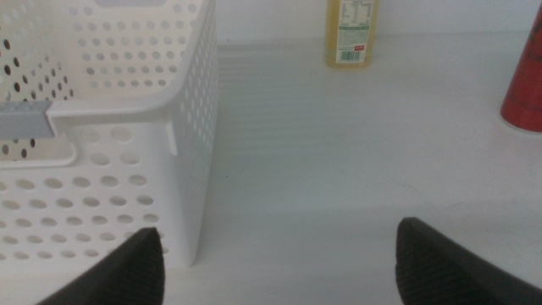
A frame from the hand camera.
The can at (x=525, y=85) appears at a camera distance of 14.5 in.
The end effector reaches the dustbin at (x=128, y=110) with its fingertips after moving 2.7 in to the left, 1.1 in up and 2.8 in forward.
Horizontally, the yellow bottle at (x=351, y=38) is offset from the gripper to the right.
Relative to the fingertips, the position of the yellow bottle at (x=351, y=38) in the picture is higher.
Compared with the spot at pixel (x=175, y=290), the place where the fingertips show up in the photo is higher.
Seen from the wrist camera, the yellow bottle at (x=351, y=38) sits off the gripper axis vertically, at 1.3 in up.
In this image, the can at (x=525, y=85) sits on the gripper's right.
